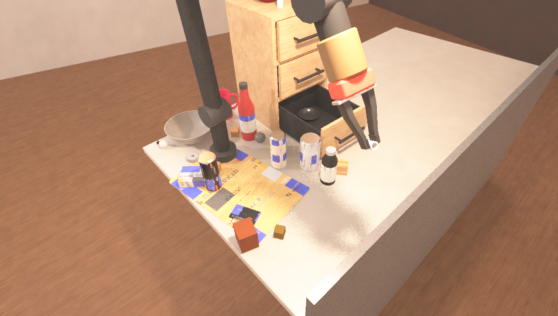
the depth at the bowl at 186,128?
48.9 inches

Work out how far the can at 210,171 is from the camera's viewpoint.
36.3 inches

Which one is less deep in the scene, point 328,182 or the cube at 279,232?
The cube at 279,232

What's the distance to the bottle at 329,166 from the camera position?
36.9 inches

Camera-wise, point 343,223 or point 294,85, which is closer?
Point 343,223

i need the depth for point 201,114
38.6 inches

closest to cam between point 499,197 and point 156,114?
Point 499,197

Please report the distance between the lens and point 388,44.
71.3 inches

